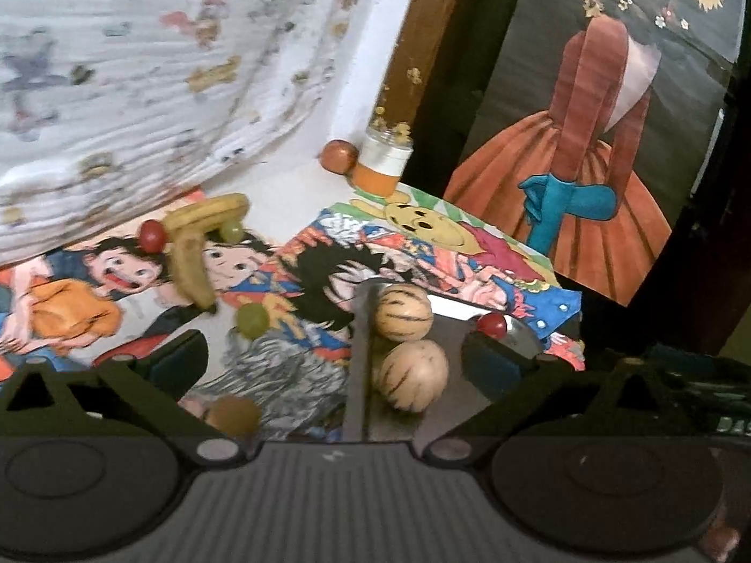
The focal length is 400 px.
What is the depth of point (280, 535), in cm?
4.1
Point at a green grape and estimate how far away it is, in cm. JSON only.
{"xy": [253, 320], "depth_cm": 29.1}
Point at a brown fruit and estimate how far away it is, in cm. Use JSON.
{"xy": [234, 415], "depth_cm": 20.5}
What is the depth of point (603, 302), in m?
0.866
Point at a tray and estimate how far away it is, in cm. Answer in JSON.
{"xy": [358, 365], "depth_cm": 28.5}
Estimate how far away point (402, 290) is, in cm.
32.9
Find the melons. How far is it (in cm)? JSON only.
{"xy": [404, 312], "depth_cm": 31.9}
